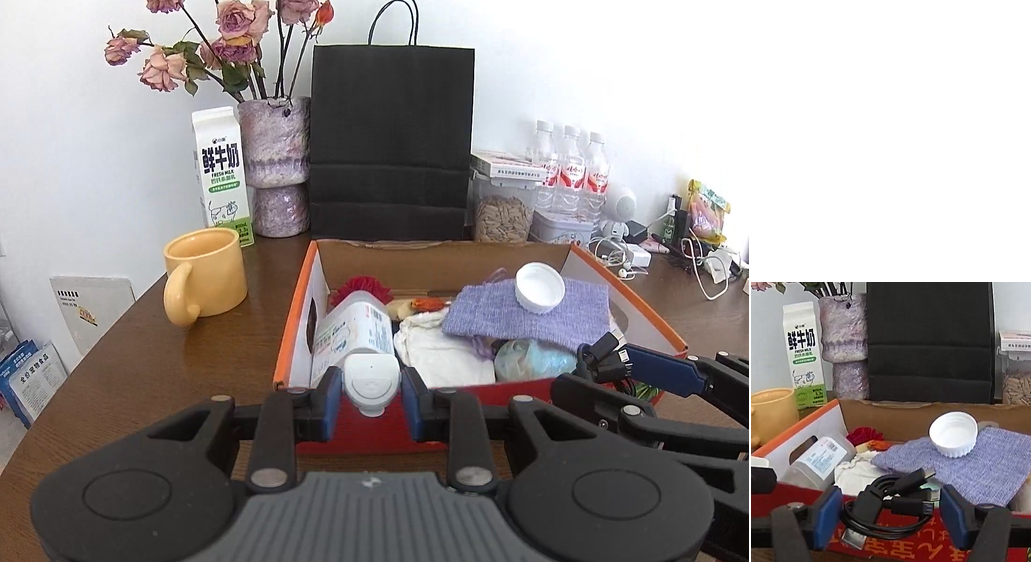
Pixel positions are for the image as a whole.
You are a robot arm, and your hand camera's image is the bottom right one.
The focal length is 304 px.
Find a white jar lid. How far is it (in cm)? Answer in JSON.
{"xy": [953, 433], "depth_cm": 25.1}
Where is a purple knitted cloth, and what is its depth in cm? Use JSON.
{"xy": [968, 463], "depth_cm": 24.4}
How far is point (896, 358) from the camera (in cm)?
60.0
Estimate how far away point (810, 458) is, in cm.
28.5
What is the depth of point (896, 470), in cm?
25.6
